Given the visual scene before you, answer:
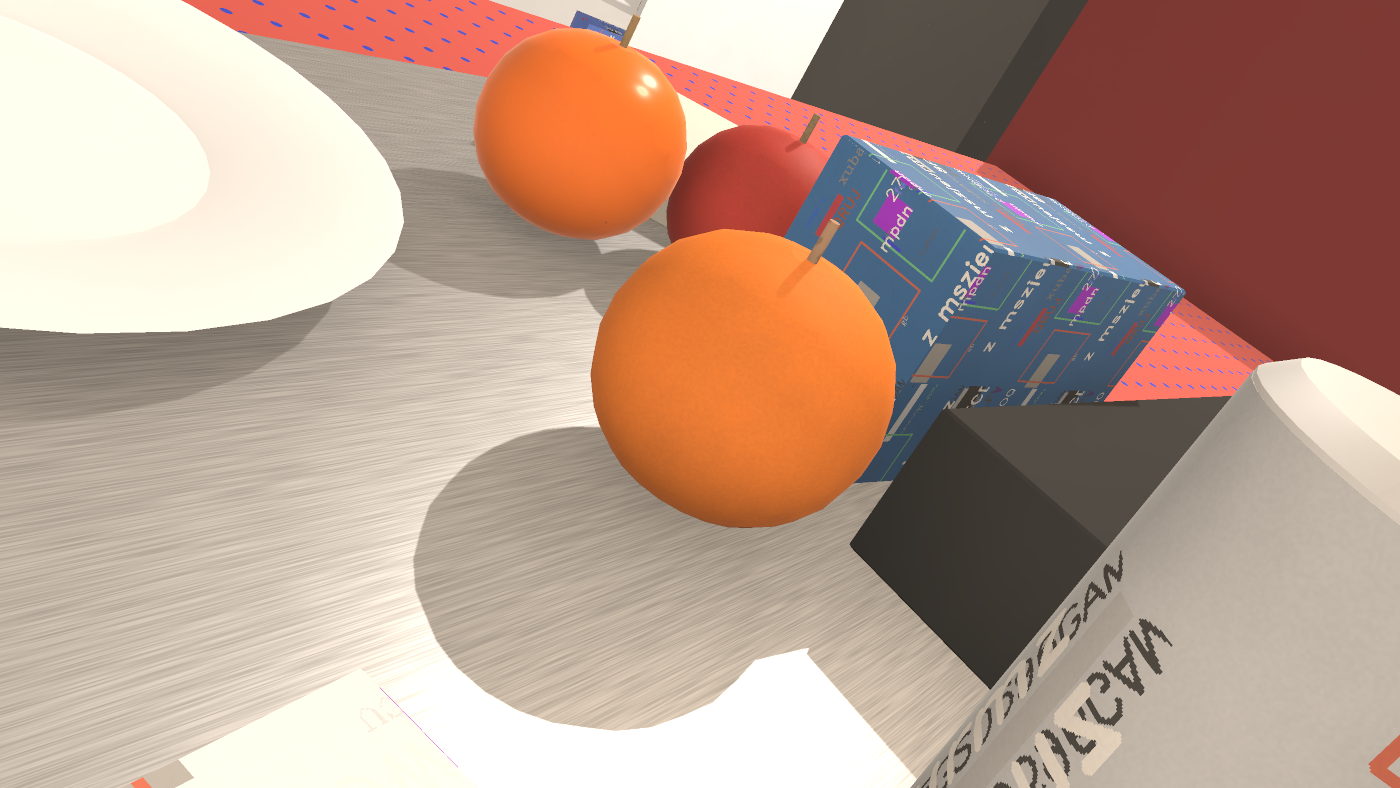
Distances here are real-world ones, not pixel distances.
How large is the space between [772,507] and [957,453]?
54mm

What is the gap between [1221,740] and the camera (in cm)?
14.1

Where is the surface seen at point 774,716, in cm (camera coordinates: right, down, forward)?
(1.5, 6.3, 22.0)

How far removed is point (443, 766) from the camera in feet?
0.405

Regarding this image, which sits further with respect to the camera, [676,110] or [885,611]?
[676,110]

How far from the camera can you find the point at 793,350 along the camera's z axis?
0.230 metres

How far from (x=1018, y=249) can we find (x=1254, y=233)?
67.4 cm

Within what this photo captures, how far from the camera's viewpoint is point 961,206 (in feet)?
1.018

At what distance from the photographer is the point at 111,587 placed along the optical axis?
170 millimetres

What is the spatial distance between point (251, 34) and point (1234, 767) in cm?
37.7

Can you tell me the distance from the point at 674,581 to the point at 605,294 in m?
0.133

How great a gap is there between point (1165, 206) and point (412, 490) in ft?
2.747

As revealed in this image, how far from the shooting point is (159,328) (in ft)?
0.669

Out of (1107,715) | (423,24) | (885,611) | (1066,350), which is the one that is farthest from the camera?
(423,24)

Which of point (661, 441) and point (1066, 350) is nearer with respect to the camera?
point (661, 441)

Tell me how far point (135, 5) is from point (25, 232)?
13.5cm

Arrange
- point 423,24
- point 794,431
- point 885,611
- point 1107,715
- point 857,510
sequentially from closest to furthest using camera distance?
1. point 1107,715
2. point 794,431
3. point 885,611
4. point 857,510
5. point 423,24

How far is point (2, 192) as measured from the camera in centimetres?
23.4

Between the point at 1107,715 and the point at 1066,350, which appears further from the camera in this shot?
the point at 1066,350

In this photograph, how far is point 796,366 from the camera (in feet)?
0.753

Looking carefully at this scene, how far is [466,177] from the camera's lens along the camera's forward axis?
14.84 inches

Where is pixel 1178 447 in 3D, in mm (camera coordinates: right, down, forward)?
(145, 16, 342)

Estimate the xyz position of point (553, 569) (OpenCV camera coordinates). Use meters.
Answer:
(-0.029, 0.035, 0.225)
